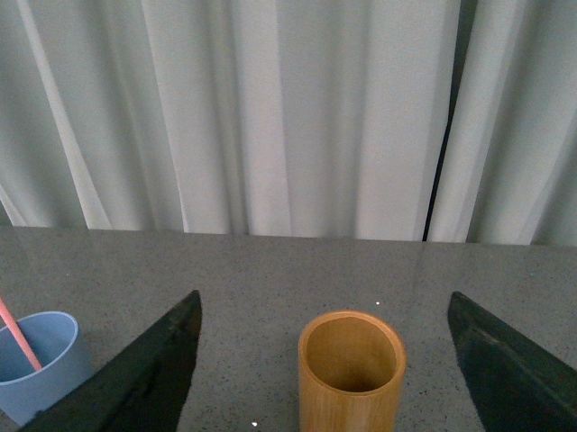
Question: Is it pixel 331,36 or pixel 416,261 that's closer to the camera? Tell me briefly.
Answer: Closer: pixel 331,36

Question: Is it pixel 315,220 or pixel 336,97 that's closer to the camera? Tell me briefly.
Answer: Closer: pixel 336,97

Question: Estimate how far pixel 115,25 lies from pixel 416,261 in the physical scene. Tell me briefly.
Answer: Looks like 59.8 centimetres.

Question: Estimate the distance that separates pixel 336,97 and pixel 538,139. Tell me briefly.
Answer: The distance is about 31.1 centimetres.

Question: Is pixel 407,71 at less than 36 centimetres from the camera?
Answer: No

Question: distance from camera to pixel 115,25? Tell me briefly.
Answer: Pixel 115,25 sits about 53.8 centimetres away.

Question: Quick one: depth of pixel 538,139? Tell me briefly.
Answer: The camera is 53.5 centimetres from pixel 538,139.

